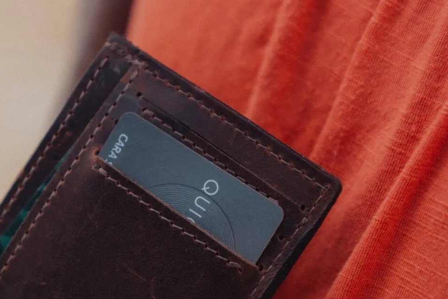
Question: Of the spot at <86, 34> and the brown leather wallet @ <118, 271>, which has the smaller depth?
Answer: brown leather wallet @ <118, 271>

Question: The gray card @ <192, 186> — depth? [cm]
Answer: 23.2

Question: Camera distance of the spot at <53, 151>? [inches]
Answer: 9.8

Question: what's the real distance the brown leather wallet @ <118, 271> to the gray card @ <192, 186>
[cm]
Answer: 3.1

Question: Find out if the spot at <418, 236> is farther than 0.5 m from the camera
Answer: no

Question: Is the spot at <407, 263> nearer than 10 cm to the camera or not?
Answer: no

